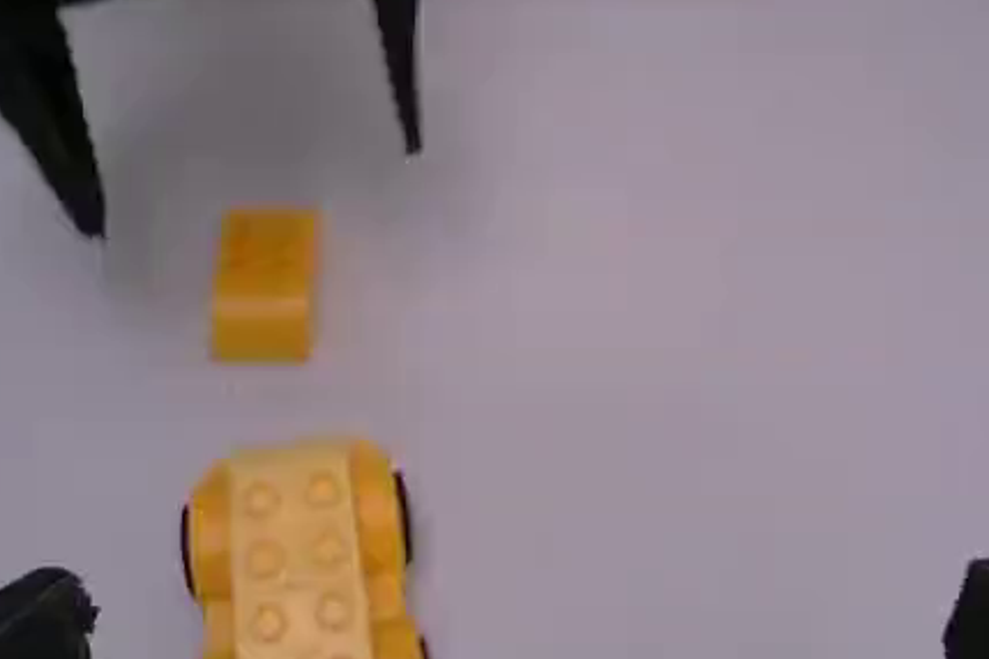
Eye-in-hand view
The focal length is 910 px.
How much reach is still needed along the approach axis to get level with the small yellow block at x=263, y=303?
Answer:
approx. 19.1 centimeters
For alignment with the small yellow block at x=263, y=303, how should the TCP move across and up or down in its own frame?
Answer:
left 8.5 centimeters and down 6.1 centimeters
